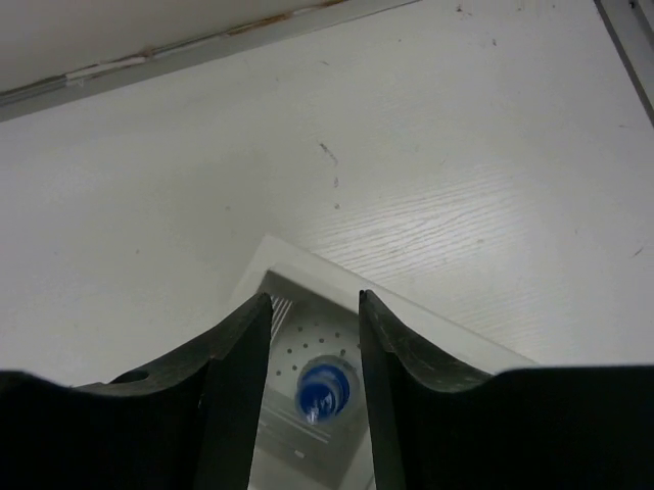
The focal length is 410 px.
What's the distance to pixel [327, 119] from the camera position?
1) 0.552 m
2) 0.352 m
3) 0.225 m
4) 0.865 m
2) 0.352 m

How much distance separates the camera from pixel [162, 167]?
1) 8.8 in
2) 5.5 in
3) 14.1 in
3) 14.1 in

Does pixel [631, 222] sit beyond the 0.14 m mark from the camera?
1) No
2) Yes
2) Yes

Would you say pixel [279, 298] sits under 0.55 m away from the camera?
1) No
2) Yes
2) Yes

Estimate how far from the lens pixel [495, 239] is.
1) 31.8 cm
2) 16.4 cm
1) 31.8 cm

